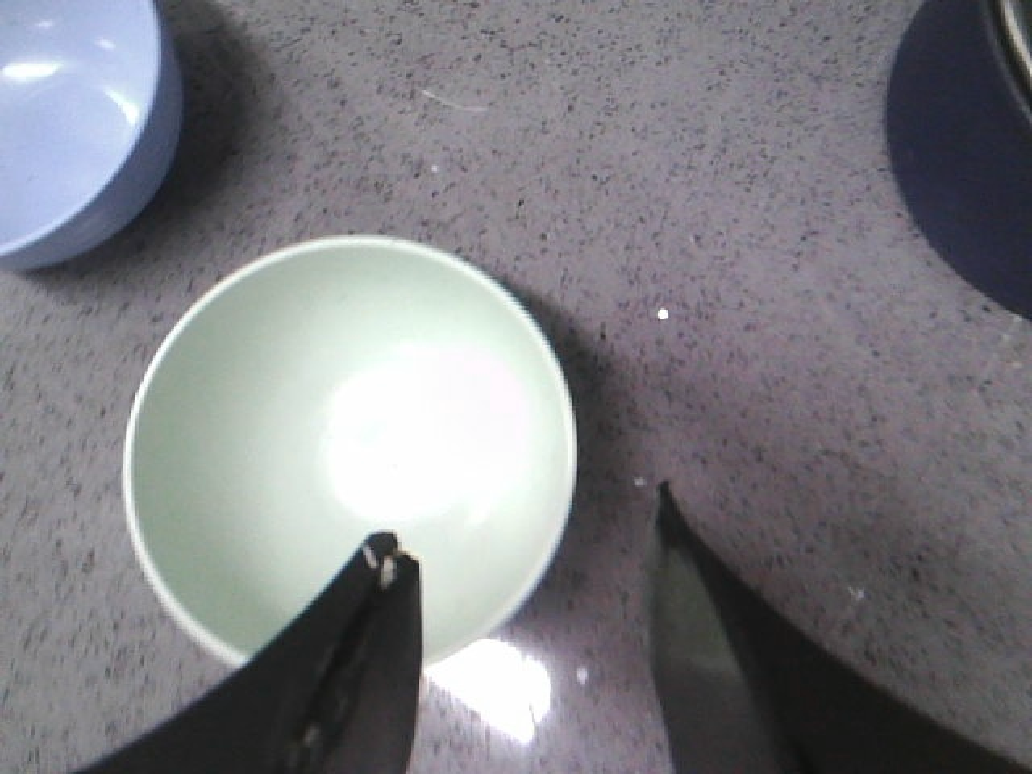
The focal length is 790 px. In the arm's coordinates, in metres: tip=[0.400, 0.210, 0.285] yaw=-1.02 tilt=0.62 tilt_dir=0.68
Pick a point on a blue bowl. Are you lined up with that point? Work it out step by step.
Blue bowl: at (91, 87)
Where the gripper would land, going straight down: (574, 578)
Offset right in the picture ≈ -0.183 m
Offset up in the picture ≈ 0.192 m
Picture right, in the arm's axes = (cos(yaw), sin(yaw)) = (cos(-1.02), sin(-1.02)) = (0.523, -0.852)
Picture up, in the arm's axes = (-sin(yaw), cos(yaw)) = (0.852, 0.523)
Move = offset right · picture right + offset up · picture up = -0.183 · (0.523, -0.852) + 0.192 · (0.852, 0.523) = (0.068, 0.256) m
Target = tip + move = (0.400, 0.210) + (0.068, 0.256) = (0.468, 0.466) m
Length of the move = √(0.068² + 0.256²) = 0.265 m
Lined up (within 0.02 m)? 0.265 ≥ 0.02, so no
